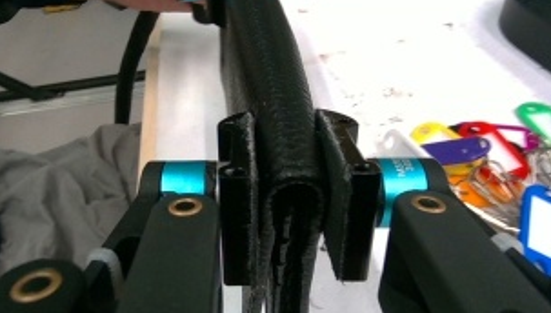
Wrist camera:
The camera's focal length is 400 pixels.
Between point (113, 33) and point (397, 39), the greater distance from the camera belongs to point (113, 33).
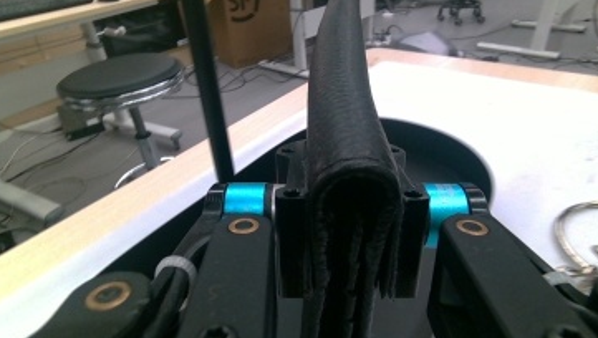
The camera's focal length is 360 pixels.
Between point (469, 164) and point (569, 47), the greater distance from the camera belongs to point (569, 47).
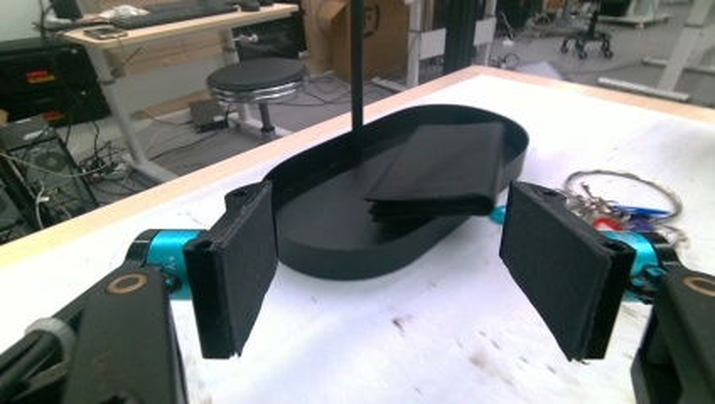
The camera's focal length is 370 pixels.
Between point (83, 281) and point (520, 212), the greater distance from the camera belongs to point (83, 281).
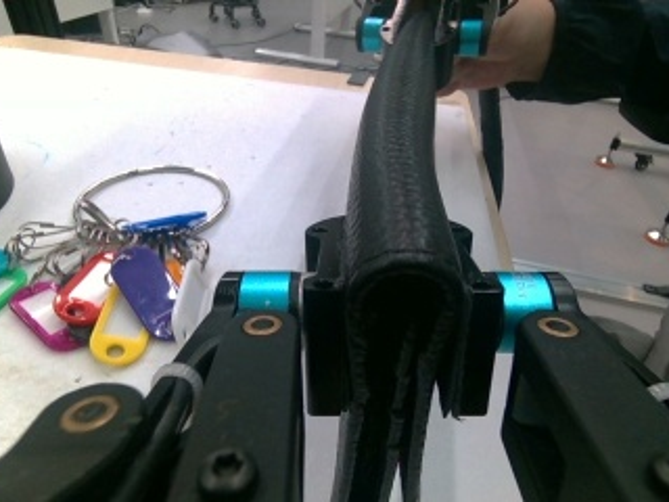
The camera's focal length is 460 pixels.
Between point (331, 404) and point (237, 254), the greater distance from the camera belongs to point (237, 254).
